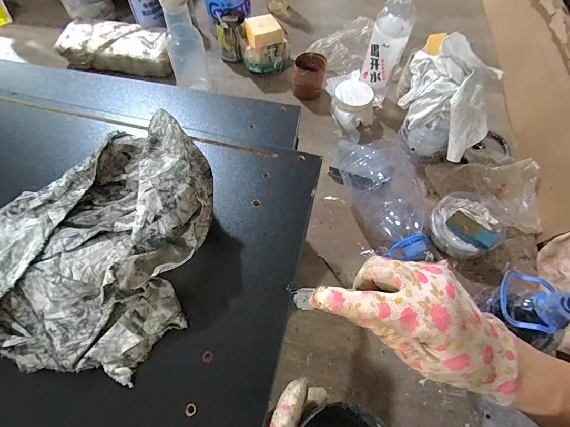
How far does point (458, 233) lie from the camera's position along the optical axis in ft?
1.571

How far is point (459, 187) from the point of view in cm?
56.3

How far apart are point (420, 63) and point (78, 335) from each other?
0.566 m

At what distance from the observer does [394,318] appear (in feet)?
0.656

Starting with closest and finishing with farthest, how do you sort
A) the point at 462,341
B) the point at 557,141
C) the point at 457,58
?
the point at 462,341 < the point at 457,58 < the point at 557,141

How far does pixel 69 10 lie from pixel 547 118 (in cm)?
105.5

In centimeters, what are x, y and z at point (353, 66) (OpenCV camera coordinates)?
(15.6, -33.8, 71.4)

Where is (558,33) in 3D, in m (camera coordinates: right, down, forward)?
(0.534, -0.351, 0.609)

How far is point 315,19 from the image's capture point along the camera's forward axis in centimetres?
81.5

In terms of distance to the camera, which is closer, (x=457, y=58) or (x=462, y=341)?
(x=462, y=341)

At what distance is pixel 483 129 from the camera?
519 mm

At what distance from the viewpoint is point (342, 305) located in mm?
215

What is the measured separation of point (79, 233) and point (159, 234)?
67mm

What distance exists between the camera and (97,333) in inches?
8.28

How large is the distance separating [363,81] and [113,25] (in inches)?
21.87

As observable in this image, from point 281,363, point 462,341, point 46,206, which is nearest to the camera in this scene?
point 462,341

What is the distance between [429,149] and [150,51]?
599 mm

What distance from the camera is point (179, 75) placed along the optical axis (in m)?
0.579

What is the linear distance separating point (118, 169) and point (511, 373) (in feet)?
1.101

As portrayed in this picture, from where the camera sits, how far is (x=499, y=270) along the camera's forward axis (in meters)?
0.503

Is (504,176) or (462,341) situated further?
(504,176)

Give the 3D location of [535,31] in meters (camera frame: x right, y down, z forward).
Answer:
(0.532, -0.386, 0.660)

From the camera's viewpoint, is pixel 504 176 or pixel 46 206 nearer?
pixel 46 206
